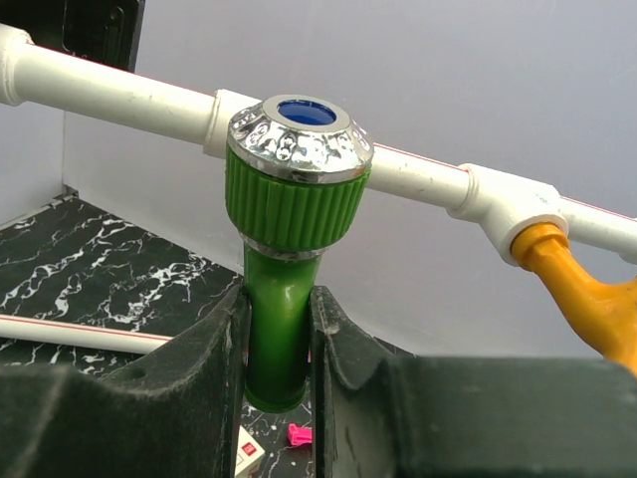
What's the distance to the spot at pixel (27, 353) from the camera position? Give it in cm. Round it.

48cm

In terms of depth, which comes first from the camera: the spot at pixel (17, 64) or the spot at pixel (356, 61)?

The spot at pixel (17, 64)

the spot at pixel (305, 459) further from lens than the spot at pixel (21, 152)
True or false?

False

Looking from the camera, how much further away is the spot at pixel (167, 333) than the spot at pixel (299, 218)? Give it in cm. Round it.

48cm

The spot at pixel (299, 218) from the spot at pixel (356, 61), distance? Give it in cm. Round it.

54cm

